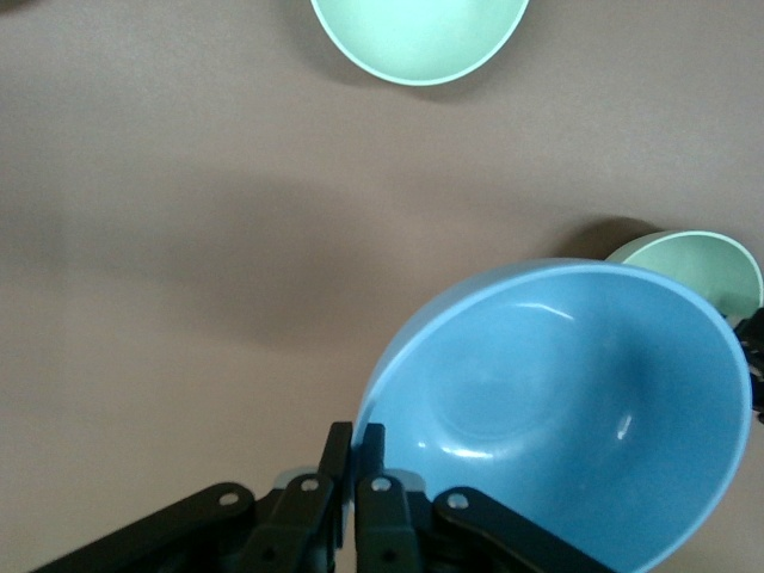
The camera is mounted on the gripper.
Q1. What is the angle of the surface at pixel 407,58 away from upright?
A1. 45°

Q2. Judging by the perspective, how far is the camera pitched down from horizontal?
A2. 71°

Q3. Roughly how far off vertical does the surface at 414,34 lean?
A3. 69°

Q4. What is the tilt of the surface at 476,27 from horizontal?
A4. 55°

